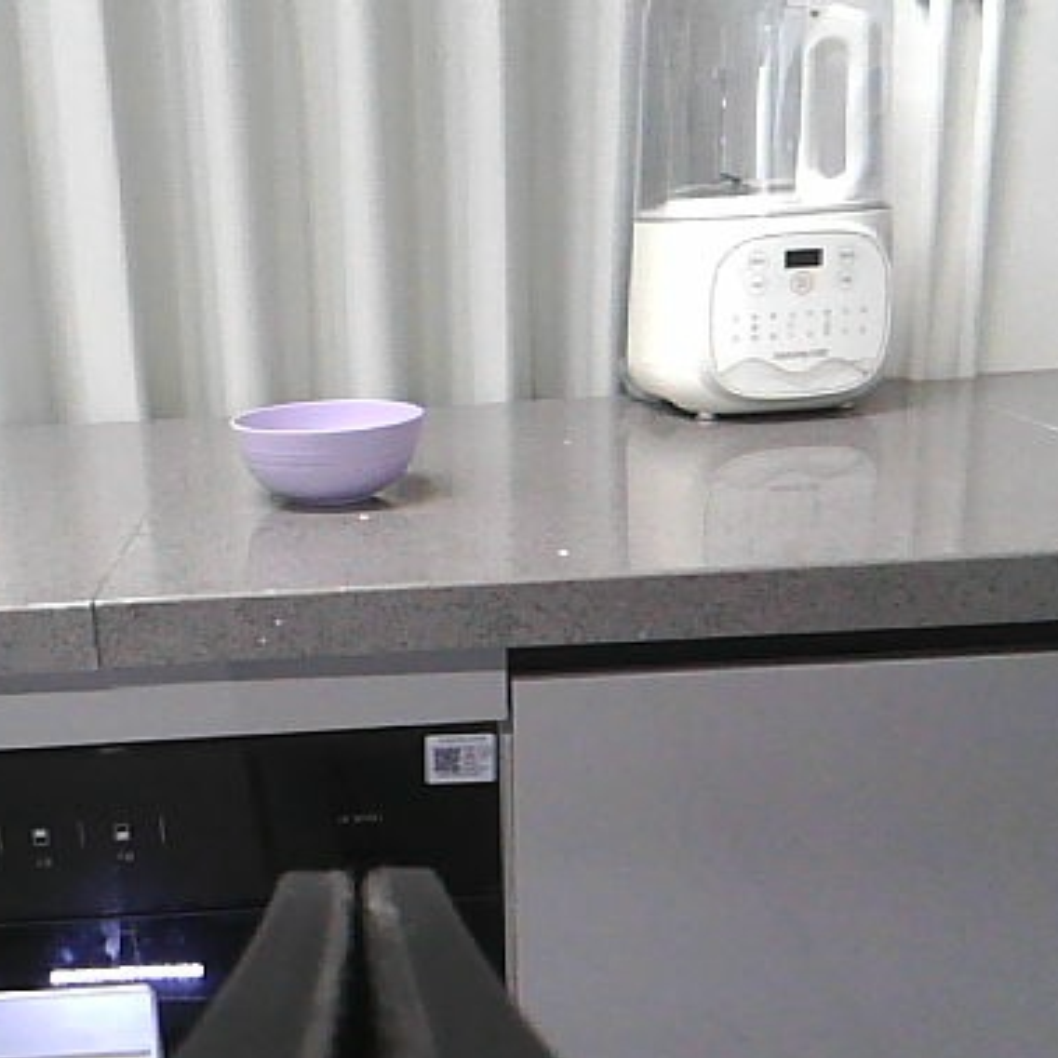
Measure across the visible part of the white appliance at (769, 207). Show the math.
Real size ≈ 22.2 cm
Opposite edges: (637, 207), (886, 207)
Size in pixels = 886 - 637 = 249 px
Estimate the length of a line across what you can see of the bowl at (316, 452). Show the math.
Real size ≈ 11.1 cm
Opposite edges: (244, 452), (411, 452)
Size in pixels = 411 - 244 = 167 px
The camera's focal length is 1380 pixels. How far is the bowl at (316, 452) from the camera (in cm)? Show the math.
Depth = focal length · real size / size in pixels = 1380 · 11.1 / 167 = 91.7 cm
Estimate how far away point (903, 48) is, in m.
1.239
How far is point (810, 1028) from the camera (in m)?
0.842
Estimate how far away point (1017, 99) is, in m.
1.264
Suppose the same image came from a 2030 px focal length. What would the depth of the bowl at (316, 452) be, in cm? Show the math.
Depth = focal length · real size / size in pixels = 2030 · 11.1 / 167 = 134.9 cm
